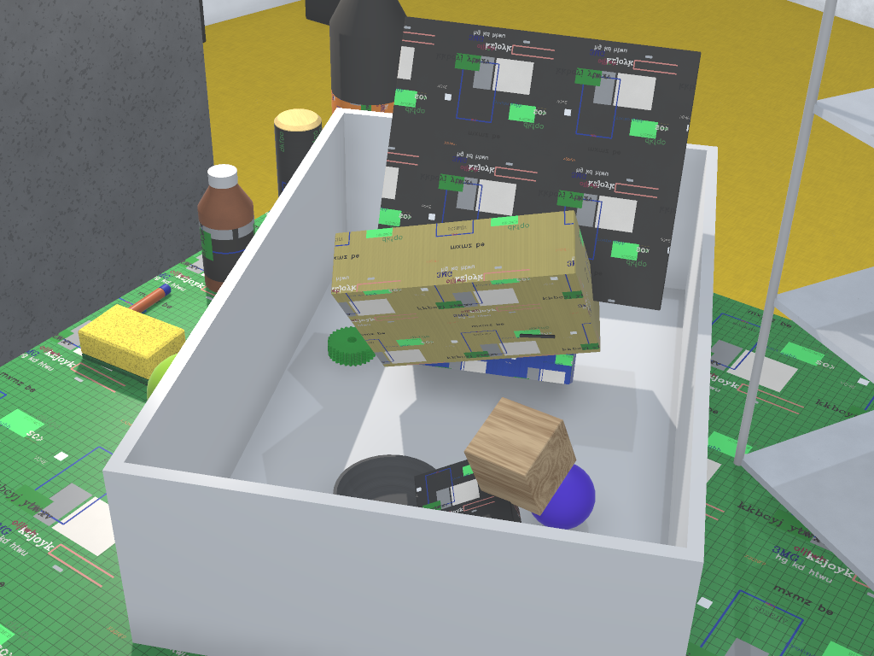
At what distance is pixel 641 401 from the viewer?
1.187m

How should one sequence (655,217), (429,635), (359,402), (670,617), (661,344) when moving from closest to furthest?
(670,617)
(429,635)
(655,217)
(359,402)
(661,344)

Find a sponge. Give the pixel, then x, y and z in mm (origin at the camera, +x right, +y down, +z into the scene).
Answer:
(130,342), at (-295, 14, 1198)

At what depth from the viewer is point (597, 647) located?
83.9 centimetres

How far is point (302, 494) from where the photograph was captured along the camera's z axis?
32.40 inches

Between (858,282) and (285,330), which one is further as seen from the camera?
(285,330)

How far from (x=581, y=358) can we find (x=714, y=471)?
0.641 feet

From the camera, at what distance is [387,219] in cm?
111.0

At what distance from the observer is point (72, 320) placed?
5.390 ft

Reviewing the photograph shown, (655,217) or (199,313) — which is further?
(199,313)

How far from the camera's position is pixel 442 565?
2.706ft

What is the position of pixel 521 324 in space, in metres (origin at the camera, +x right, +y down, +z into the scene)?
(0.073, -0.003, 1.071)

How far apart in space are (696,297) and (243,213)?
48.0 cm

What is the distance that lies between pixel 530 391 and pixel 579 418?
0.059 metres

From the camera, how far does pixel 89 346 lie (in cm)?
121.5

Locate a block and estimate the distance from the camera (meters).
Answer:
(521, 455), 0.916 meters

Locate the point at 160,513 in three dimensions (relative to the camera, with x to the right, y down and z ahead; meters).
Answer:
(-0.189, 0.127, 0.851)

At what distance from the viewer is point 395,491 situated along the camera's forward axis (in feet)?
3.506

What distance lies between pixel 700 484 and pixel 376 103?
0.681 meters
